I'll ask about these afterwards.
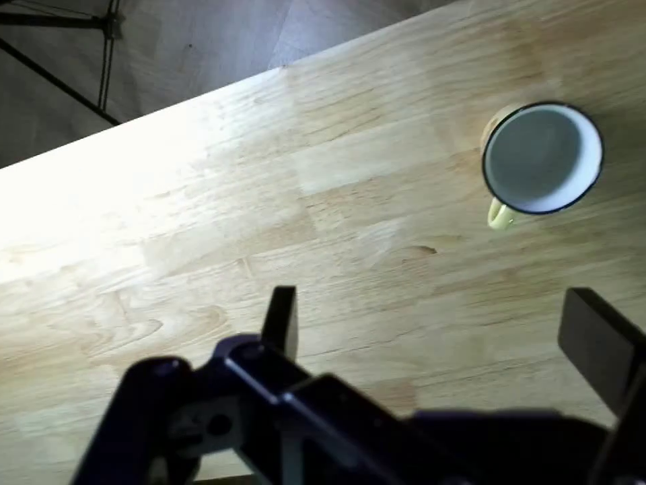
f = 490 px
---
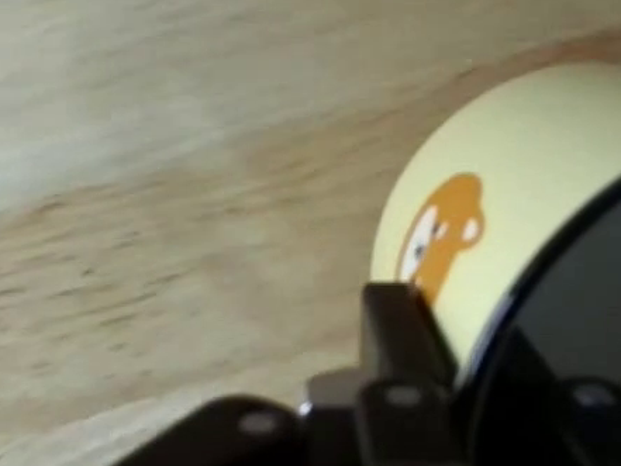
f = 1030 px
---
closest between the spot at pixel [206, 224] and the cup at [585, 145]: The cup at [585, 145].
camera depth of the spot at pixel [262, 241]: 8.8 inches.
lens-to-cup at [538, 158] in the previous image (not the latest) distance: 19.2 inches.
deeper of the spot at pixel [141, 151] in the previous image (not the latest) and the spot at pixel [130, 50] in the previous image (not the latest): The spot at pixel [130, 50] in the previous image (not the latest).
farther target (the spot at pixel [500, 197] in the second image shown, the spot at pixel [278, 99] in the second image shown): The spot at pixel [278, 99] in the second image shown.
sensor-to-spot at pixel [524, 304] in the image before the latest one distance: 21.5 inches.
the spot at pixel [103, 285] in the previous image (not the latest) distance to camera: 26.0 inches.
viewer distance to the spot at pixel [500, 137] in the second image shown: 6.9 inches.
